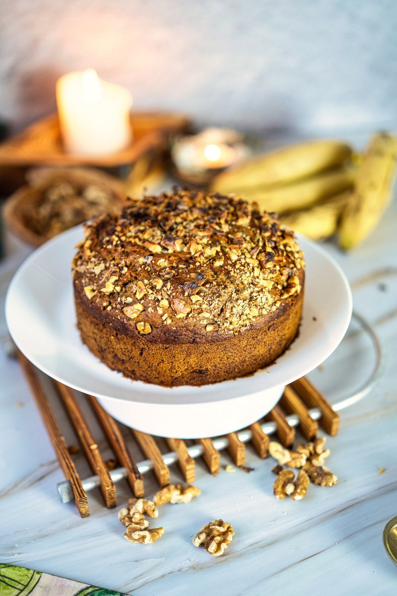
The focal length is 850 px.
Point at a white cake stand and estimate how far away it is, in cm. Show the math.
Pixel: (156, 402)
Edge pixels: (11, 333), (327, 357)
Span in the image = √((327 - 11)² + (357 - 333)²) = 317 px
True span ≈ 24.2 cm
Depth = focal length × true span / span in the image = 850 × 24.2 / 317 = 64.9 cm
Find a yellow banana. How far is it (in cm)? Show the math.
Pixel: (284, 165)
Edge pixels: (211, 185), (349, 147)
Span in the image = √((349 - 211)² + (185 - 147)²) = 143 px
True span ≈ 15.4 cm
Depth = focal length × true span / span in the image = 850 × 15.4 / 143 = 91.5 cm
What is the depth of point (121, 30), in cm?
99.0
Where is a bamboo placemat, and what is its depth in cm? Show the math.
Pixel: (179, 449)
Edge pixels: (53, 446), (337, 427)
Span in the image = √((337 - 53)² + (446 - 427)²) = 285 px
True span ≈ 21.9 cm
Depth = focal length × true span / span in the image = 850 × 21.9 / 285 = 65.3 cm
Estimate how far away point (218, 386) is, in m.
0.627
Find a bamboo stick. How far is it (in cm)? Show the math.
Pixel: (55, 437)
Edge pixels: (18, 349), (87, 515)
Span in the image = √((87 - 18)² + (515 - 349)²) = 180 px
True span ≈ 13.8 cm
Depth = focal length × true span / span in the image = 850 × 13.8 / 180 = 65.2 cm
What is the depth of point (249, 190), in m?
0.911
